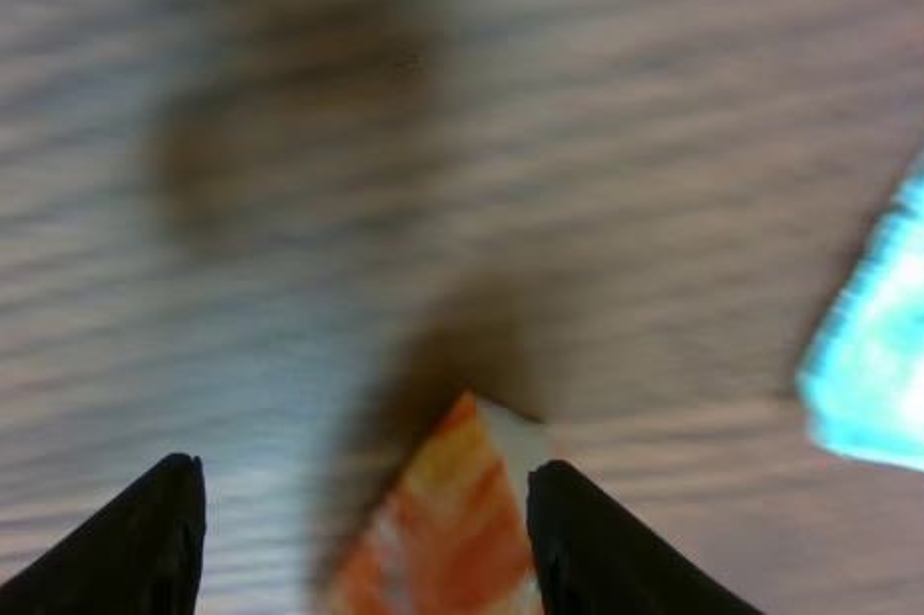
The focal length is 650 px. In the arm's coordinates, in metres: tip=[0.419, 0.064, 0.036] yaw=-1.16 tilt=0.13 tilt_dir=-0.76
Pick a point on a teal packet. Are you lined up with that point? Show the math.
Teal packet: pixel (909, 369)
Spot straight below the gripper: (351, 353)
Gap right in the picture: about 0.109 m
Gap up in the picture: about 0.000 m
Picture right, in the arm's axes = (cos(yaw), sin(yaw)) = (cos(-1.16), sin(-1.16)) = (0.399, -0.917)
Picture up, in the arm's axes = (-sin(yaw), cos(yaw)) = (0.917, 0.399)
Move = gap right * picture right + gap up * picture up = 0.109 * (0.399, -0.917) + 0.000 * (0.917, 0.399) = (0.043, -0.100) m
New position = tip + move = (0.419, 0.064) + (0.043, -0.100) = (0.462, -0.036) m
Distance to move = sqrt(0.043^2 + (-0.100)^2) = 0.109 m
Lined up (within 0.02 m)? 0.109 >= 0.02, so no
